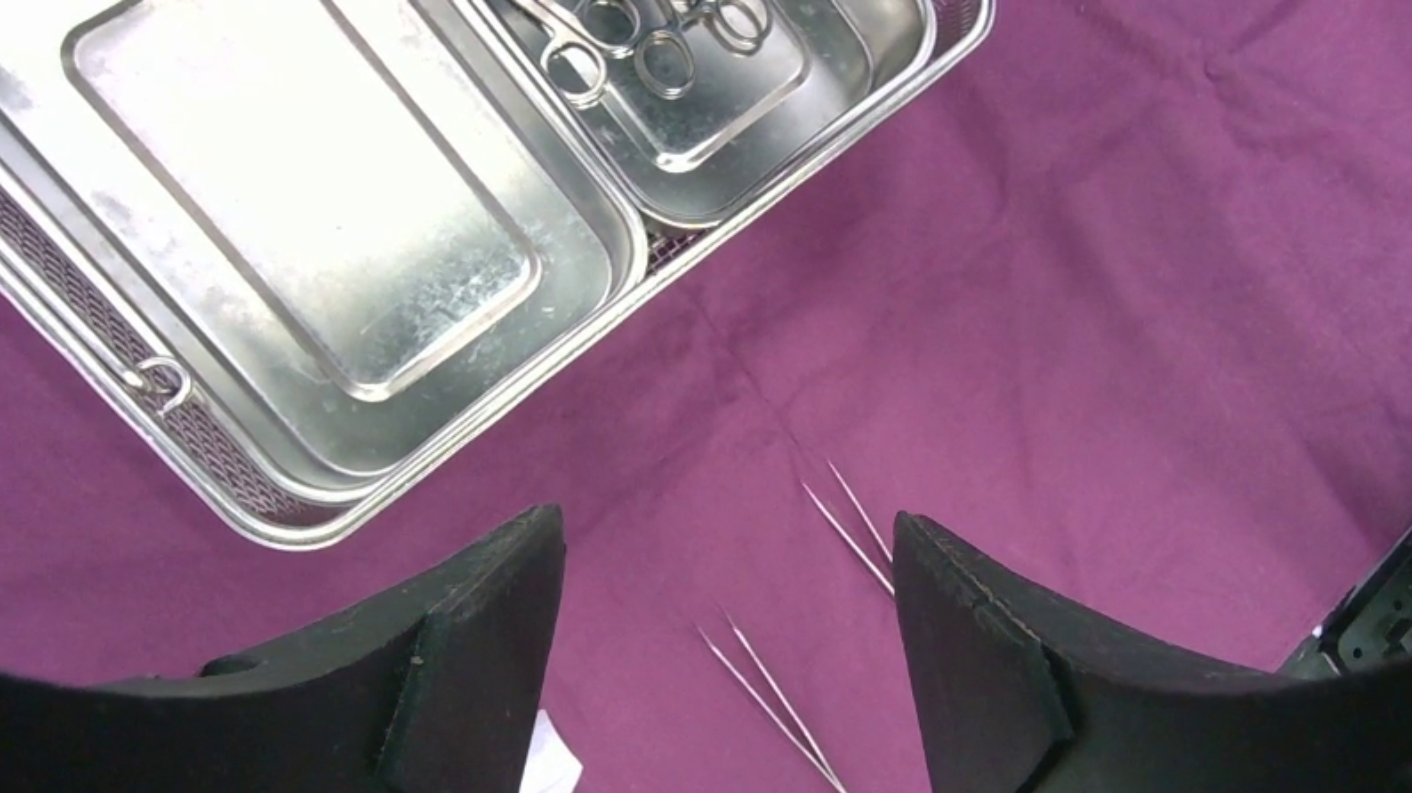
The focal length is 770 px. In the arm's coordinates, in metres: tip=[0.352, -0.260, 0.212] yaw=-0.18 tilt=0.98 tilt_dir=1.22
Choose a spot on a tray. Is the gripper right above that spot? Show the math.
Tray: pixel (54, 262)
Going straight down, the gripper lands at: (623, 511)
Offset right in the picture ≈ -0.183 m
Offset up in the picture ≈ 0.079 m
Picture right, in the arm's axes = (cos(yaw), sin(yaw)) = (cos(-0.18), sin(-0.18)) = (0.984, -0.179)
Picture up, in the arm's axes = (-sin(yaw), cos(yaw)) = (0.179, 0.984)
Move = offset right · picture right + offset up · picture up = -0.183 · (0.984, -0.179) + 0.079 · (0.179, 0.984) = (-0.166, 0.110) m
New position = tip + move = (0.352, -0.260) + (-0.166, 0.110) = (0.186, -0.150) m
Distance to move = √((-0.166)² + 0.110²) = 0.199 m
Lined up (within 0.02 m)? 0.199 ≥ 0.02, so no
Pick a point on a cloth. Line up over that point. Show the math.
Cloth: pixel (1107, 312)
Going straight down, the gripper lands at: (623, 511)
Offset right in the picture ≈ 0.251 m
Offset up in the picture ≈ 0.102 m
Picture right, in the arm's axes = (cos(yaw), sin(yaw)) = (cos(-0.18), sin(-0.18)) = (0.984, -0.179)
Picture up, in the arm's axes = (-sin(yaw), cos(yaw)) = (0.179, 0.984)
Move = offset right · picture right + offset up · picture up = 0.251 · (0.984, -0.179) + 0.102 · (0.179, 0.984) = (0.265, 0.055) m
New position = tip + move = (0.352, -0.260) + (0.265, 0.055) = (0.617, -0.205) m
Distance to move = √(0.265² + 0.055²) = 0.271 m
Lined up before the move (within 0.02 m)? 0.271 ≥ 0.02, so no
